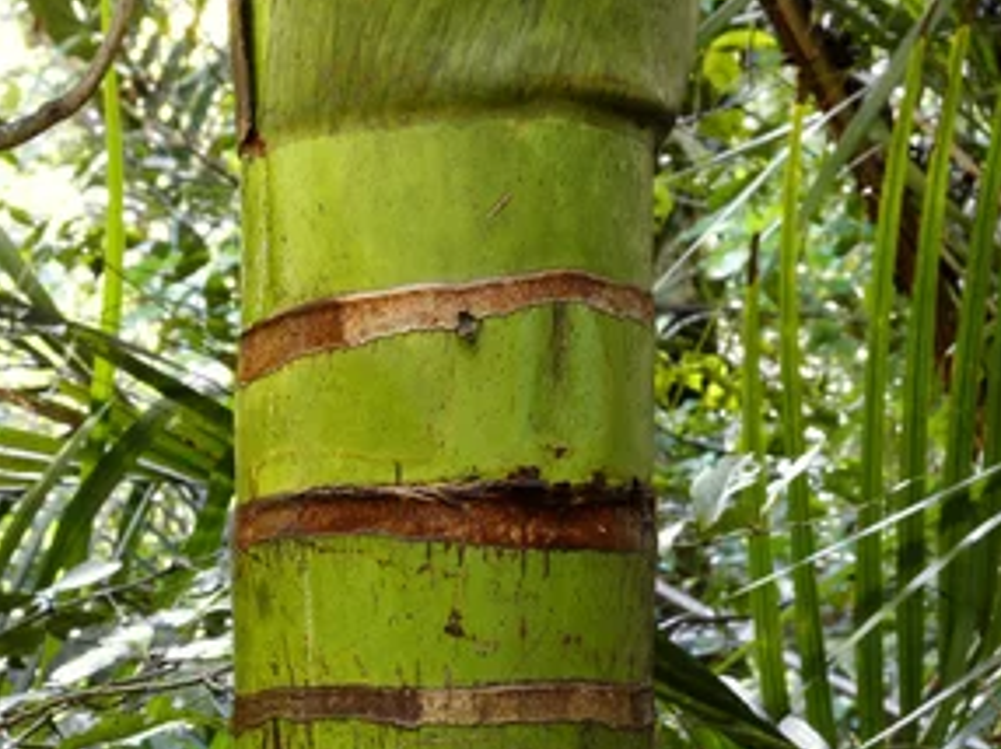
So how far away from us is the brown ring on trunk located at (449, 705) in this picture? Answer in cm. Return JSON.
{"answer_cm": 141.1}
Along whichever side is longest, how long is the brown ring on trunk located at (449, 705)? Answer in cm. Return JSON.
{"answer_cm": 17.0}
